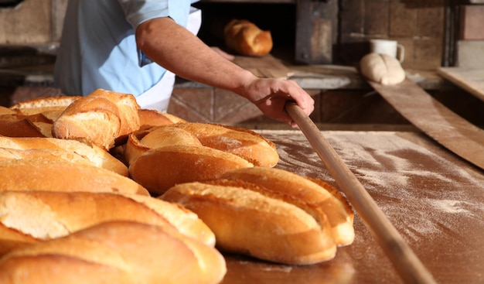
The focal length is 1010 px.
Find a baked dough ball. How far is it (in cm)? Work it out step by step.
Location: (382, 69)
Opposite edges: (359, 62), (404, 76)
Size in pixels = √((404 - 359)² + (76 - 62)²) = 47 px
Real size ≈ 15.2 cm
Depth = focal length × real size / size in pixels = 1010 × 15.2 / 47 = 326.6 cm
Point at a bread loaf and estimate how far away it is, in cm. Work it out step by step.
Location: (257, 222)
Opposite edges: (168, 189), (335, 251)
Size in pixels = √((335 - 168)² + (251 - 189)²) = 178 px
Real size ≈ 27.7 cm
Depth = focal length × real size / size in pixels = 1010 × 27.7 / 178 = 157.2 cm
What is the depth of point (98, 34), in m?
2.601
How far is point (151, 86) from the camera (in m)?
2.675
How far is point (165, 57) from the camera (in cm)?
222.3
